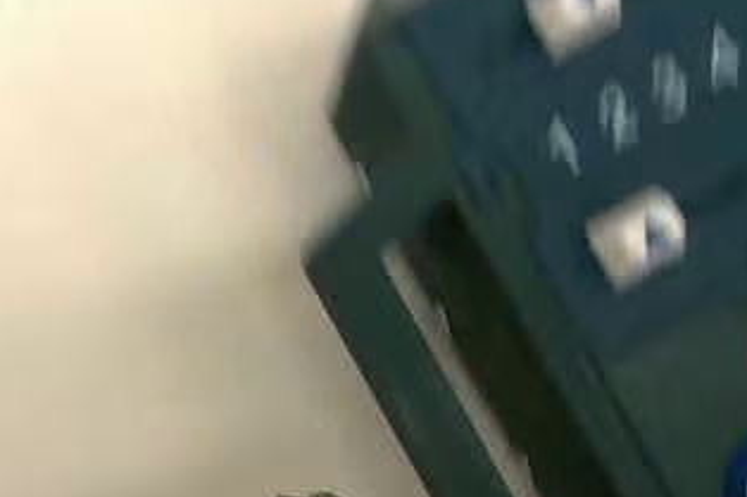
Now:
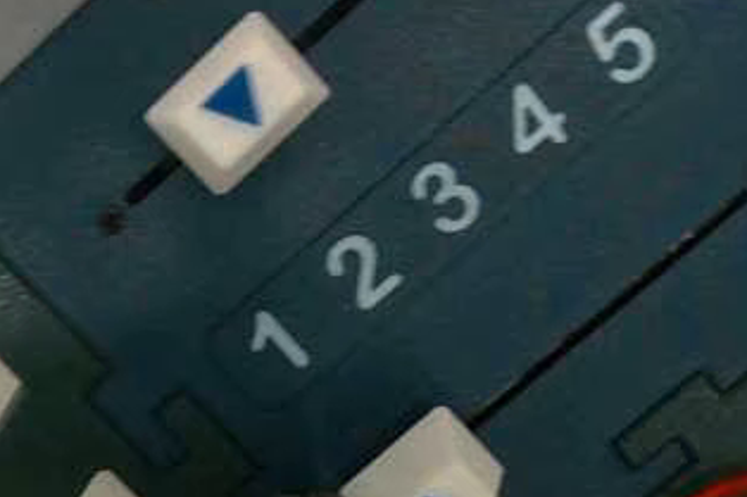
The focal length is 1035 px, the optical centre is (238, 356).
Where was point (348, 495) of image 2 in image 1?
[597, 229]
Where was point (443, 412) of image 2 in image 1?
[657, 186]
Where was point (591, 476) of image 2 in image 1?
[737, 267]
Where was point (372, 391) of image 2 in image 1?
[613, 187]
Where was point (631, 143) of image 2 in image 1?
out of view
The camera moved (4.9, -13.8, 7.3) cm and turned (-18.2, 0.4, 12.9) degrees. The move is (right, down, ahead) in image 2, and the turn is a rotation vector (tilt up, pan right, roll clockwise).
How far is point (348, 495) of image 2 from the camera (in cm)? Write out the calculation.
Same point in image 1: (597, 229)
Lens distortion: small
Without the rotation = (597, 229) rotated by (18.2, -0.4, -12.9) degrees = (547, -216)
Disparity in y = -216 − 495 = -711 px
Pixels from centre = -216 − 356 = -572 px
Depth = (focal length × move down − pixels from centre × move ahead) / disparity = (1035 × (-13.8) − (-572) × 7.3) / (-711) = (-14283 − (-4175.6)) / (-711) = -10107.4 / (-711) = 14.2 cm
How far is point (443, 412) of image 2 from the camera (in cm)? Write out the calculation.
Same point in image 1: (657, 186)
Lens distortion: small
Without the rotation = (657, 186) rotated by (18.2, -0.4, -12.9) degrees = (607, -286)
Disparity in y = -286 − 412 = -698 px
Pixels from centre = -286 − 356 = -642 px
Depth = (focal length × move down − pixels from centre × move ahead) / disparity = (1035 × (-13.8) − (-642) × 7.3) / (-698) = (-14283 − (-4686.6)) / (-698) = -9596.4 / (-698) = 13.7 cm
